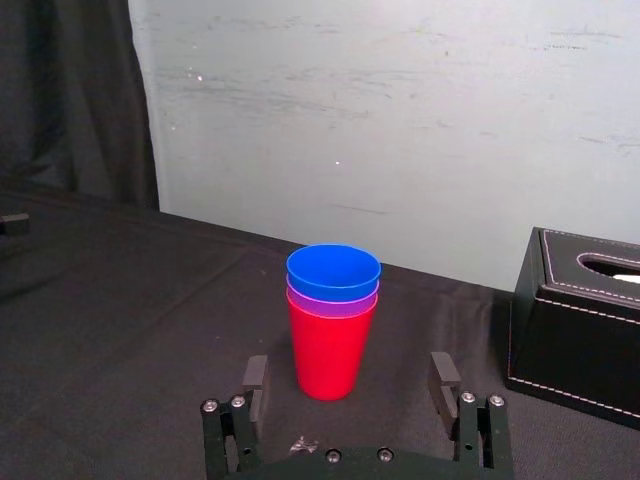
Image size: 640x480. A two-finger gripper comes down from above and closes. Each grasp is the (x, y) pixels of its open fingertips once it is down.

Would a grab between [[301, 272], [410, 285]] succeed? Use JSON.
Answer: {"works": false, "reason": "slips"}

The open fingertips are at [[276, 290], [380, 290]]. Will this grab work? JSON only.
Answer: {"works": true}

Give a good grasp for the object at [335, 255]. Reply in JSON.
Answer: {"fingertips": [[271, 294], [391, 303]]}

